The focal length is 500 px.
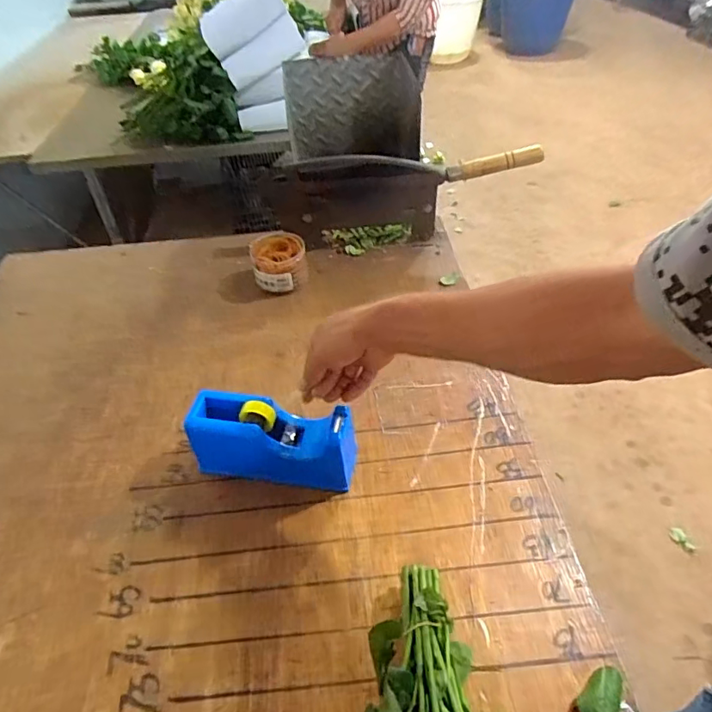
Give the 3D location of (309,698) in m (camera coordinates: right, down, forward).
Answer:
(-0.043, 0.317, 0.463)

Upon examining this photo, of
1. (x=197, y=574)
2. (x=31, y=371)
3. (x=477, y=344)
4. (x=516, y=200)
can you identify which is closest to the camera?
(x=477, y=344)

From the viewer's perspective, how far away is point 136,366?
2.517ft

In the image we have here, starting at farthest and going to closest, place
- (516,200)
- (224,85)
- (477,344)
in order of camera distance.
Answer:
(516,200) > (224,85) > (477,344)

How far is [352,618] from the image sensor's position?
0.512 m

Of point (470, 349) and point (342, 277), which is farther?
point (342, 277)

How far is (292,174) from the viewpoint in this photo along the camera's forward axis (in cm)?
87.9

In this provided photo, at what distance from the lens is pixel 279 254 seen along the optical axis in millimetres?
889

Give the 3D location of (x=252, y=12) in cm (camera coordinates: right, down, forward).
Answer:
(-23.1, -76.6, 111.7)

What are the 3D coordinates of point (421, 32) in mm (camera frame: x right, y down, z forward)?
(221, -1086, 1680)

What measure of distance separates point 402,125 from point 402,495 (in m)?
0.891

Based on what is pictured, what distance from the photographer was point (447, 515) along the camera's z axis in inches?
23.19

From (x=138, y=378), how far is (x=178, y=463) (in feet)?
0.563

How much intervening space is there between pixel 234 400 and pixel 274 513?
0.474ft

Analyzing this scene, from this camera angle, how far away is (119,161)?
125.7 cm

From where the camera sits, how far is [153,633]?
1.673 feet

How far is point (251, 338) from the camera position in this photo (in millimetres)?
813

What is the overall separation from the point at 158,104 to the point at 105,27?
0.951 m

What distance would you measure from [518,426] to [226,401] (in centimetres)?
37.9

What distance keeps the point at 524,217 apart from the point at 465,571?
2.055 m

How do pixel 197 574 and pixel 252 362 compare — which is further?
pixel 252 362

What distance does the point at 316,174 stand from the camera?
883mm

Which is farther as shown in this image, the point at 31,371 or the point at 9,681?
the point at 31,371
